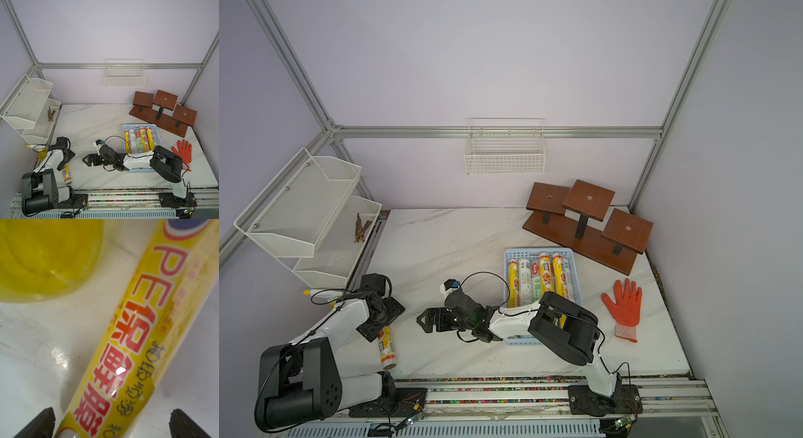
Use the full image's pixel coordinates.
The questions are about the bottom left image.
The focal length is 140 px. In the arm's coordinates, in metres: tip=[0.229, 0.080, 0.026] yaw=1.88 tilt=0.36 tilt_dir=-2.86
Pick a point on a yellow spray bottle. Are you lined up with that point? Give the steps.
Yellow spray bottle: pixel (6, 254)
Going straight down, the gripper lands at: (114, 406)
Error right in the picture: about -0.070 m
Error up in the picture: about 0.103 m
Picture right, in the arm's axes = (cos(yaw), sin(yaw)) = (cos(1.88), sin(1.88)) = (-0.304, 0.953)
Picture up, in the arm's axes = (-sin(yaw), cos(yaw)) = (-0.953, -0.304)
Move = error right * picture right + error up * picture up = -0.070 * (-0.304, 0.953) + 0.103 * (-0.953, -0.304) = (-0.077, -0.098) m
Goal = tip + move = (0.229, 0.080) + (-0.077, -0.098) = (0.152, -0.018) m
Length of the move = sqrt((-0.077)^2 + (-0.098)^2) = 0.125 m
Lined up (within 0.02 m)? 0.125 >= 0.02, so no
